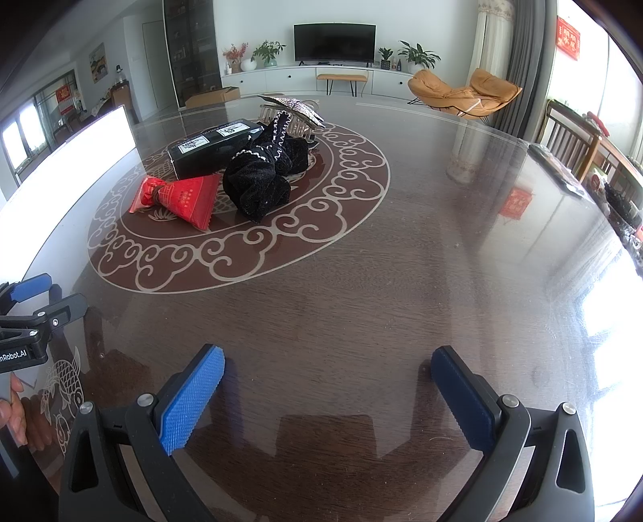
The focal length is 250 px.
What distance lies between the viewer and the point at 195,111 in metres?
0.443

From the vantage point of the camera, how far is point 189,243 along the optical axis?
161mm

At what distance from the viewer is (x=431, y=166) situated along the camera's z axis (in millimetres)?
232

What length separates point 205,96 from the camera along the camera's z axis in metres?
1.990

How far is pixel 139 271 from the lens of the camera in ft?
0.479

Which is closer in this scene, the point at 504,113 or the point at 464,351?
the point at 464,351

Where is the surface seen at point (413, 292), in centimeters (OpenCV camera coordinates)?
(5.1, 1.0, 13.6)

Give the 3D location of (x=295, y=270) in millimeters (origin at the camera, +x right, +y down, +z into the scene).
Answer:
(-17, -3, 146)

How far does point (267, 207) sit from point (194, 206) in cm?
6.1

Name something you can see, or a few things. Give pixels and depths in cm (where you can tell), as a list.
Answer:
- bright white bin (68, 161)
- black velvet scrunchie (263, 173): 15.2 cm
- red snack packet (183, 197): 16.5 cm
- black box (213, 147): 20.1 cm

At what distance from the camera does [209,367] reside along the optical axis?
9.3 cm

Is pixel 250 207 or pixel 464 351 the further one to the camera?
pixel 250 207

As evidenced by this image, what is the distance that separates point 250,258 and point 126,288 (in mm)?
100

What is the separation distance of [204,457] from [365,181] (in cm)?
22.7

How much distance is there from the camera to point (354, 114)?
1.115 feet

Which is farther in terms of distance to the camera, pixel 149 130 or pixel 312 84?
pixel 312 84

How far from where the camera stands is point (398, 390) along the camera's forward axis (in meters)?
0.103

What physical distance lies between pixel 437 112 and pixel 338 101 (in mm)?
212
